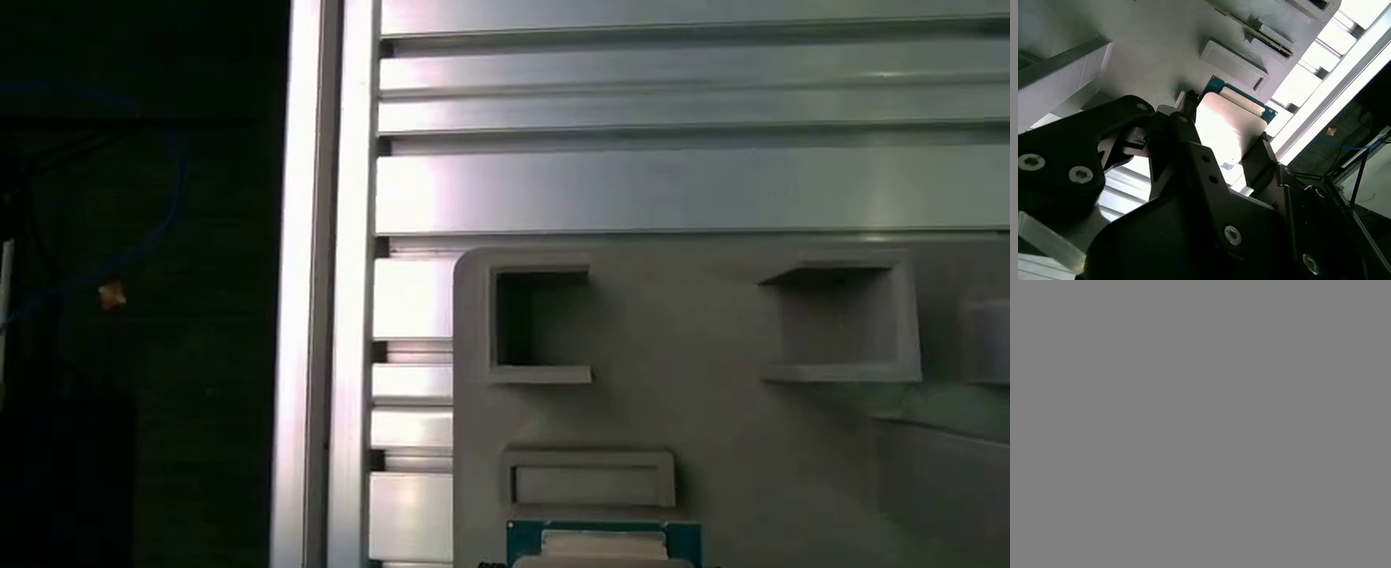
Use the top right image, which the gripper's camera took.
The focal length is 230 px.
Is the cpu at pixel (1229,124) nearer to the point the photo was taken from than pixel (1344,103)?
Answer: Yes
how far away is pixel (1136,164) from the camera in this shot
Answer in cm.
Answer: 27 cm
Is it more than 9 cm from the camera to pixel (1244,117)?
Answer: Yes
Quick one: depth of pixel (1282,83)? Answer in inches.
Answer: 8 in
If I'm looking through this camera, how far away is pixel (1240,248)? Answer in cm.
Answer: 6 cm
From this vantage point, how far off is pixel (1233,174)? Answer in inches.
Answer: 11 in
